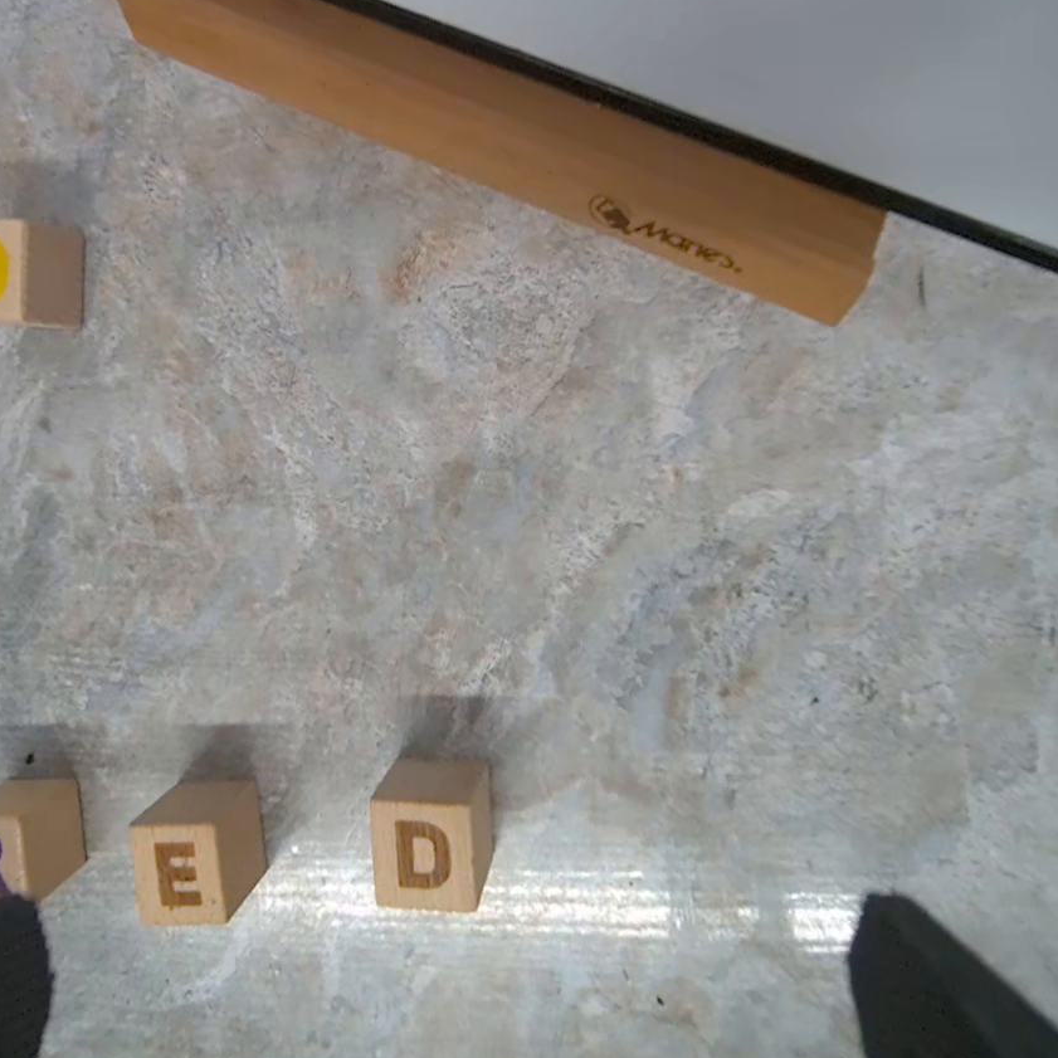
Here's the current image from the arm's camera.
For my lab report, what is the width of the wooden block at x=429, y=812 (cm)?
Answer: My estimate is 3.5 cm.
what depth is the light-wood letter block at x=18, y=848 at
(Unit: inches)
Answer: About 10.6 in from the camera.
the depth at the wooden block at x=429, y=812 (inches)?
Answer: I'd estimate 9.4 in.
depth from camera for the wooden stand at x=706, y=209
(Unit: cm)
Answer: Roughly 18.6 cm.
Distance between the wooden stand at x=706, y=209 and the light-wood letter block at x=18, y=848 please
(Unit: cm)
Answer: approx 26.9 cm
